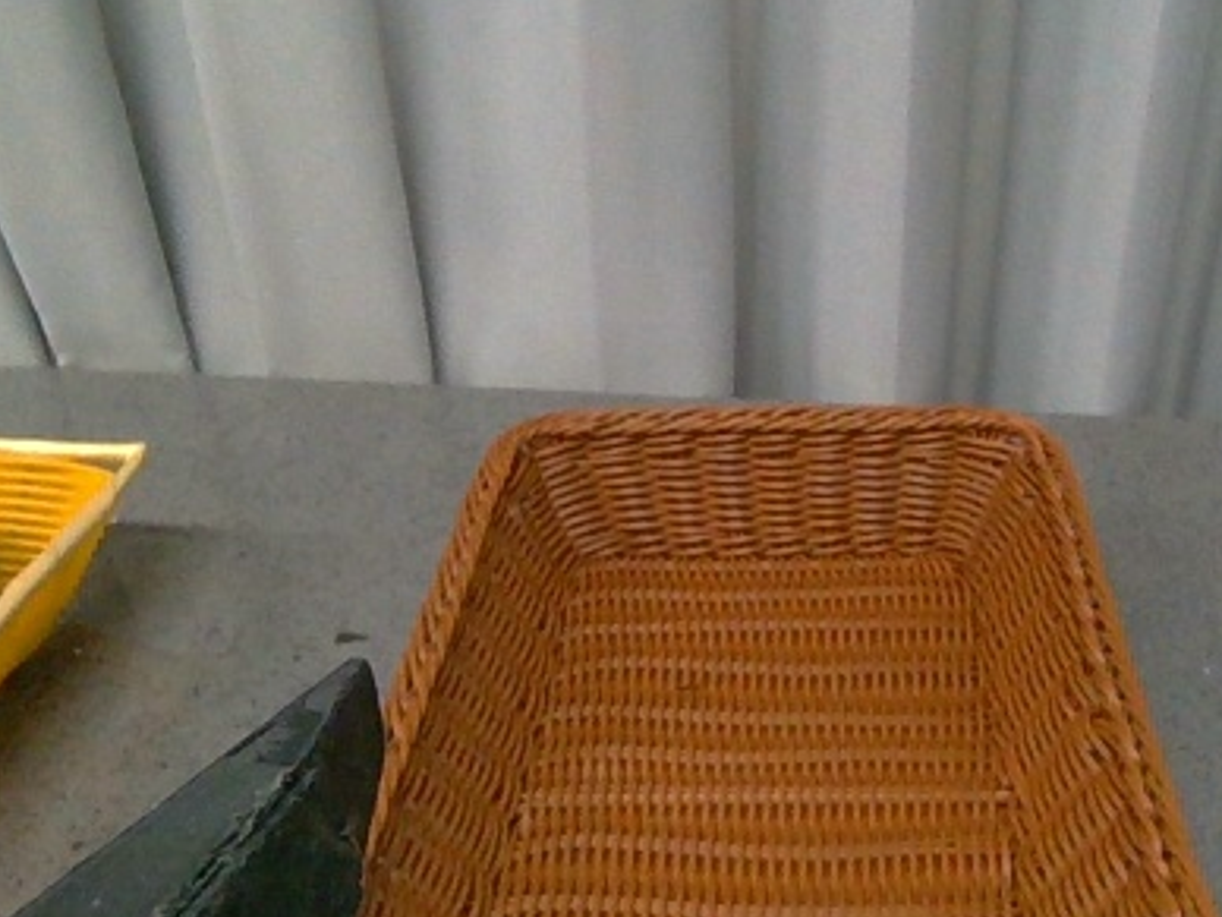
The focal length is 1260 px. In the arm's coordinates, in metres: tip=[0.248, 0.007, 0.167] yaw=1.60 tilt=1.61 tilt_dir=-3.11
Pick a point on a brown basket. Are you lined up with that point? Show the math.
Brown basket: pixel (439, 905)
Where the gripper would land if lowered vertically: below the image
Error right in the image ≈ -0.115 m
Error up in the image ≈ 0.182 m
Image right, in the arm's axes = (cos(yaw), sin(yaw)) = (cos(1.60), sin(1.60)) = (-0.029, 1.000)
Image up, in the arm's axes = (-sin(yaw), cos(yaw)) = (-1.000, -0.029)
Move = error right × image right + error up × image up = -0.115 × (-0.029, 1.000) + 0.182 × (-1.000, -0.029) = (-0.179, -0.120) m
Goal = tip + move = (0.248, 0.007) + (-0.179, -0.120) = (0.069, -0.113) m
Length of the move = √((-0.179)² + (-0.120)²) = 0.216 m
Lined up (within 0.02 m)? 0.216 ≥ 0.02, so no
